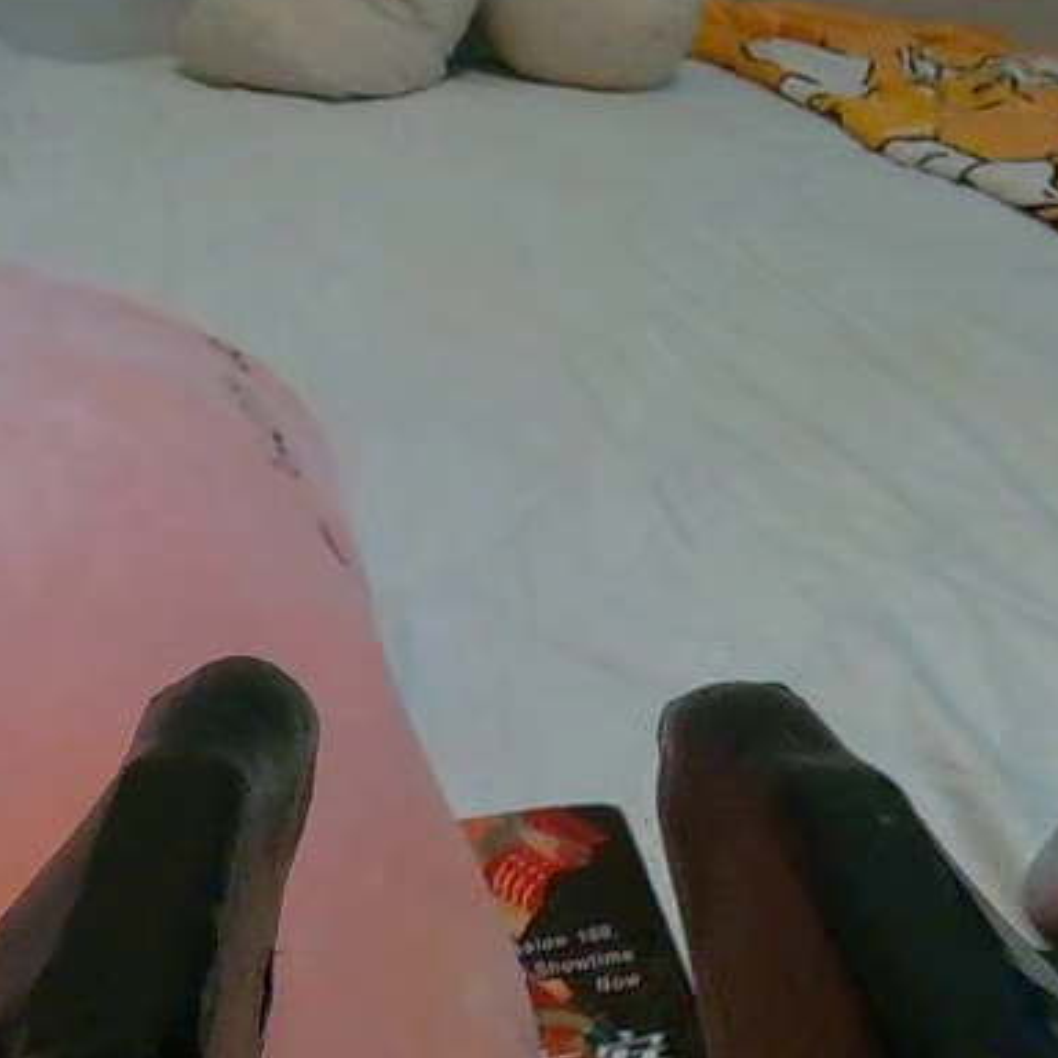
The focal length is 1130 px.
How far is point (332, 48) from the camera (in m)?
0.90
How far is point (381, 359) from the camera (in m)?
0.54
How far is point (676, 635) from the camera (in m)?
0.38
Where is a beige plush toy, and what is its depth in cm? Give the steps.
Position in the image: (323, 17)
Edge pixels: (185, 17), (698, 17)
Apparent span = 698 - 185 = 513 px
Actual span ≈ 44.6 cm
Distance = focal length × actual span / apparent span = 1130 × 44.6 / 513 = 98.2 cm
